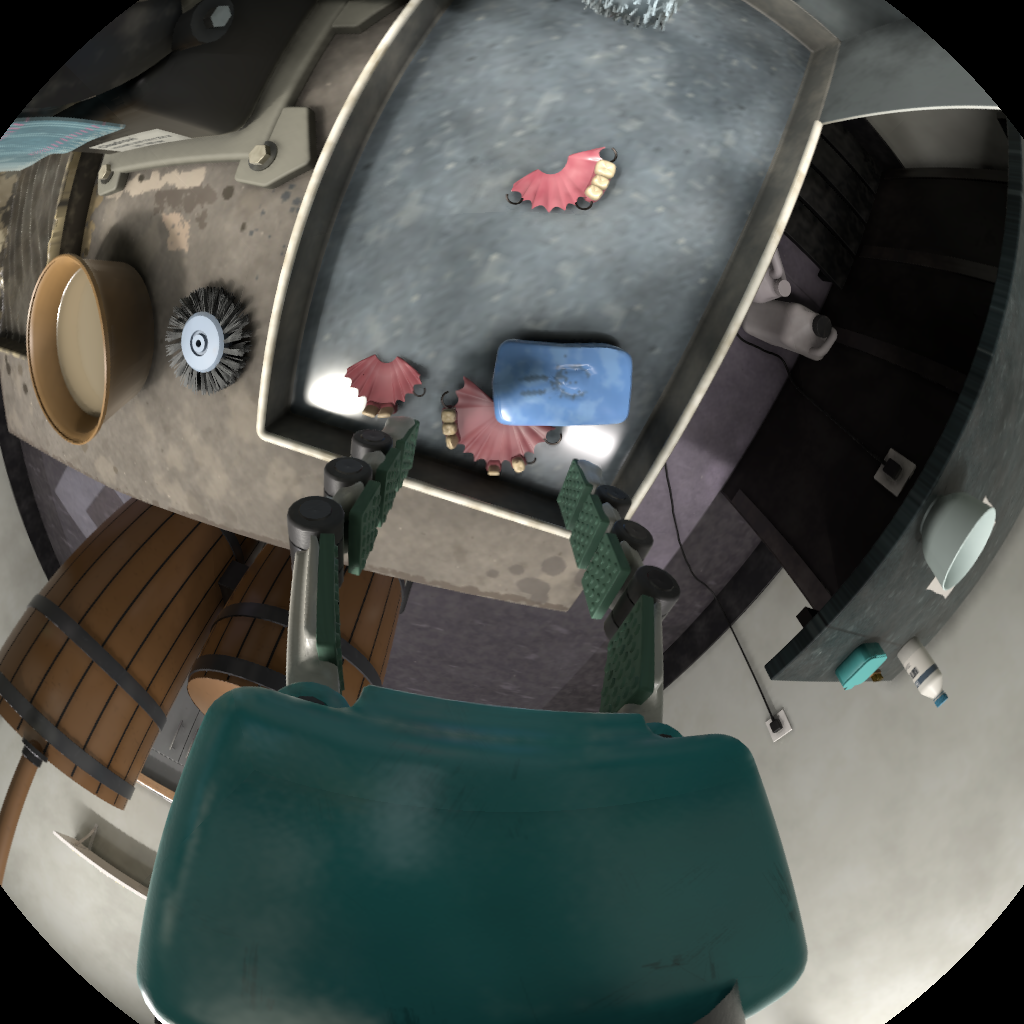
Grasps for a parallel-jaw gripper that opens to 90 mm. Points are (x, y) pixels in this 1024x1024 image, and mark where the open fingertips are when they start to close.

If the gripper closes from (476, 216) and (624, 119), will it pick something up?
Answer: No

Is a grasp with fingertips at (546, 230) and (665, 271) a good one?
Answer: No

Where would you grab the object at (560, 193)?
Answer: [[523, 225], [624, 151]]

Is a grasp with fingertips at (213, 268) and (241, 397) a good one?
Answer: Yes

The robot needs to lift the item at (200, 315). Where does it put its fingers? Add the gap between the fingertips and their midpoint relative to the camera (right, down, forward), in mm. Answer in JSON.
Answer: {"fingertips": [[200, 272], [223, 406]], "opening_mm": 82, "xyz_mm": [-169, -96, 150]}

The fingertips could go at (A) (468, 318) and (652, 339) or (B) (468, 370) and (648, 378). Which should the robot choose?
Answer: B

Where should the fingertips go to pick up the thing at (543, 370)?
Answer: [[557, 435], [564, 318]]

